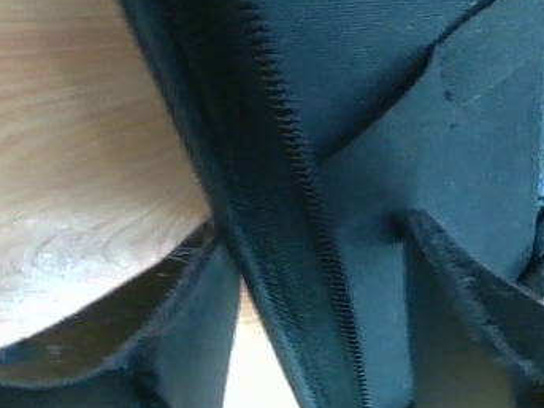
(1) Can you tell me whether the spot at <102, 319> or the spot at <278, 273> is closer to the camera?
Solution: the spot at <102, 319>
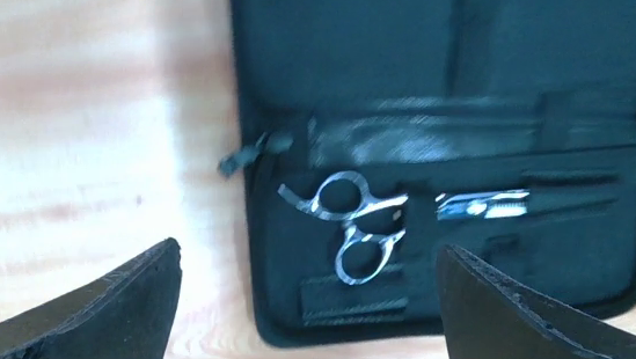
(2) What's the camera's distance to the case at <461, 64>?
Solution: Looks like 0.241 metres.
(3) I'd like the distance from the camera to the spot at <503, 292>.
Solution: 0.103 metres, roughly.
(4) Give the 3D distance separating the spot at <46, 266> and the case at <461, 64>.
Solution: I'd say 0.225 metres.
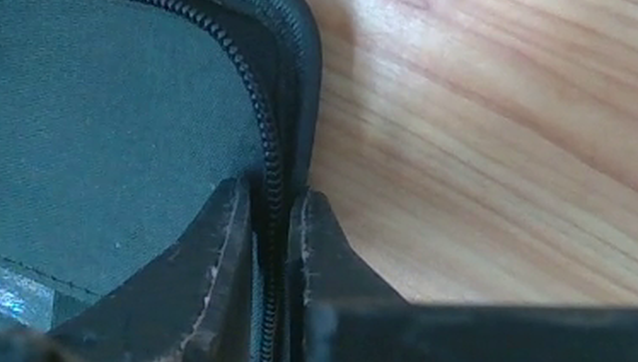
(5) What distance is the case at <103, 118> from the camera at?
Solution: Its depth is about 0.160 metres.
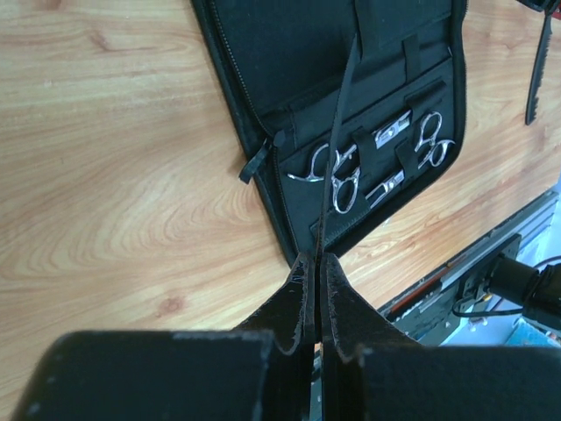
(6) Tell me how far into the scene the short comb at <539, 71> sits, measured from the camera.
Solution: I'd estimate 0.456 metres.
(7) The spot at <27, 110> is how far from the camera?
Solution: 0.158 metres.
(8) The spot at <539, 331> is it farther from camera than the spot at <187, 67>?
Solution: Yes.
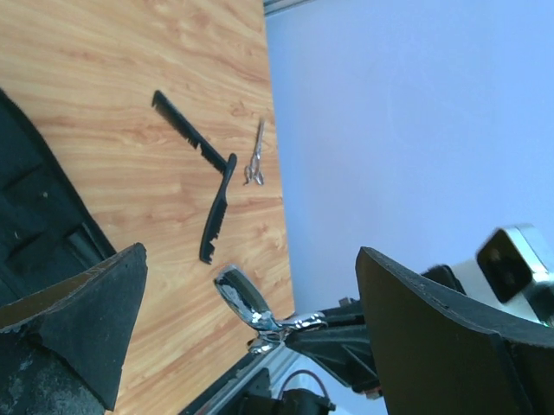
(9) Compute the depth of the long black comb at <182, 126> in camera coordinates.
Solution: Approximately 0.527 metres.
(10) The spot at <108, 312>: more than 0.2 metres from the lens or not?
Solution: No.
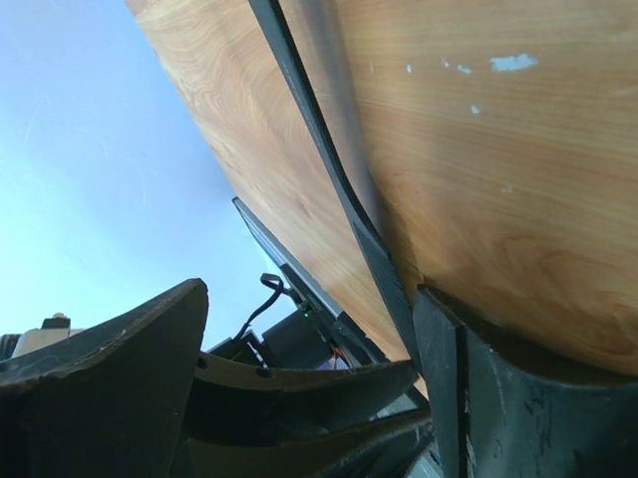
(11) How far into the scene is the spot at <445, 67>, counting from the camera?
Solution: The spot at <445, 67> sits about 0.077 metres away.
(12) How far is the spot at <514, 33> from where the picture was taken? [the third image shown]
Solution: That's 0.124 metres.
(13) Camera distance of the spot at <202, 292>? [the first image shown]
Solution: I'd estimate 0.100 metres.
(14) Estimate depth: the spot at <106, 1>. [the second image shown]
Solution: Roughly 0.224 metres from the viewpoint.
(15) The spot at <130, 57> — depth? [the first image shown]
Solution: Around 0.120 metres.
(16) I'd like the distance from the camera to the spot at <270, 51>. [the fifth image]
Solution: Depth: 0.844 metres.
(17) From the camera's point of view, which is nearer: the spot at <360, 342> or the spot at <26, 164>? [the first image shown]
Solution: The spot at <26, 164> sits closer.
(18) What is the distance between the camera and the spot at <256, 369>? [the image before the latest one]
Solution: It's 0.665 metres away.
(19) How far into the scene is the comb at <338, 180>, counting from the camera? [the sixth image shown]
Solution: Its depth is about 0.144 metres.
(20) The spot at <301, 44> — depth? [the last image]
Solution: Depth: 0.127 metres.
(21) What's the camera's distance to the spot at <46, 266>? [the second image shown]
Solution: 0.243 metres from the camera.
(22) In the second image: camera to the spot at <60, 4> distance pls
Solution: About 0.222 metres from the camera.
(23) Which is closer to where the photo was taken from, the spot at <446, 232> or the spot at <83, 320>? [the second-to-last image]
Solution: It looks like the spot at <83, 320> is nearer.
